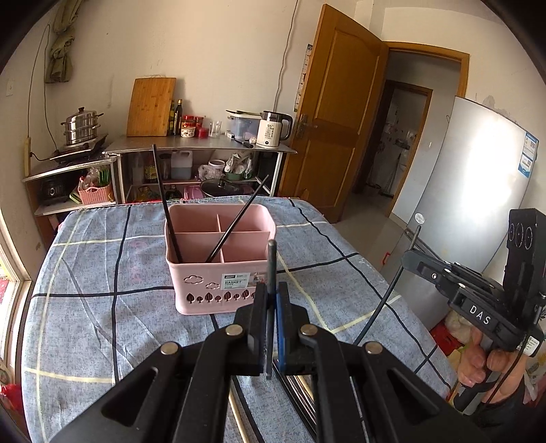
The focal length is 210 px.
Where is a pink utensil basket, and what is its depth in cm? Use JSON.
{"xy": [222, 285], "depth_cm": 27.8}
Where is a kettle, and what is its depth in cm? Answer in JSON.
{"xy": [270, 128], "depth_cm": 116.2}
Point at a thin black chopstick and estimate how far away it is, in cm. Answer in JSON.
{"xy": [241, 213], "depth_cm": 27.6}
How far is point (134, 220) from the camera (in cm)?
44.2
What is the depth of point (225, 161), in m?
1.590
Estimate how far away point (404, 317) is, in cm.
34.7
